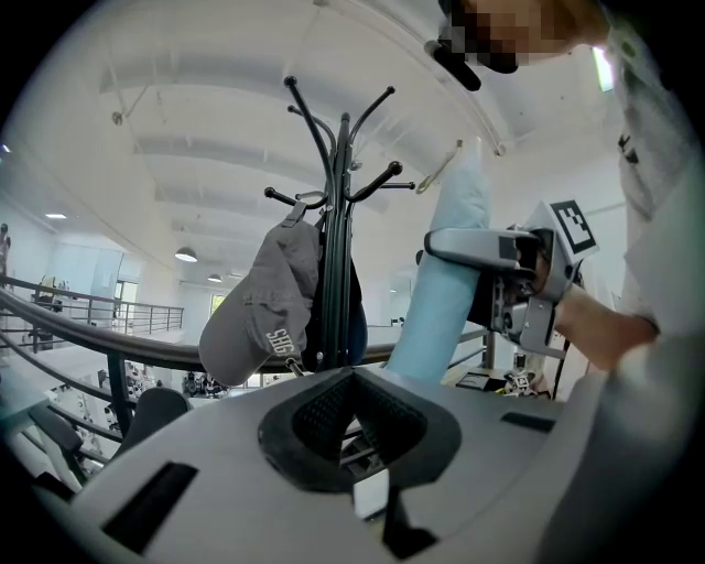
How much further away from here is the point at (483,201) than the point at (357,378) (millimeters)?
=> Approx. 41 mm.
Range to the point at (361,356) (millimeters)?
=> Approx. 292 mm.
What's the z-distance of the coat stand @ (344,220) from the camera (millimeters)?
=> Approx. 287 mm.
